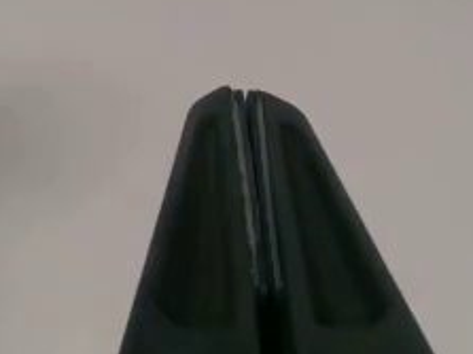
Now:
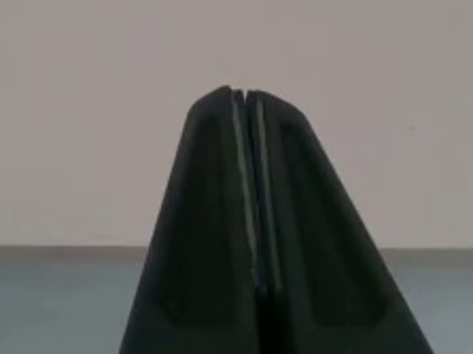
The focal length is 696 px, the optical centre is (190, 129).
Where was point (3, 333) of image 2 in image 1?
out of view
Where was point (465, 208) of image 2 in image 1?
out of view
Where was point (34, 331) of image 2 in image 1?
out of view
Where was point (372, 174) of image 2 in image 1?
out of view
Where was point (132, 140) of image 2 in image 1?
out of view
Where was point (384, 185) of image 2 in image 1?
out of view
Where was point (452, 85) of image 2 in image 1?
out of view
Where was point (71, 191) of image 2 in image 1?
out of view
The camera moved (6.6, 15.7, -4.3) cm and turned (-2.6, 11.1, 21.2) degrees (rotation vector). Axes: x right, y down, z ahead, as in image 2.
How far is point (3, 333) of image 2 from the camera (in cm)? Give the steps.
In image 1: out of view, so can't triangulate
Depth ≈ 45.9 cm
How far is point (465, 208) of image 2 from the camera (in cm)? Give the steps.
In image 1: out of view, so can't triangulate
Depth ≈ 35.7 cm
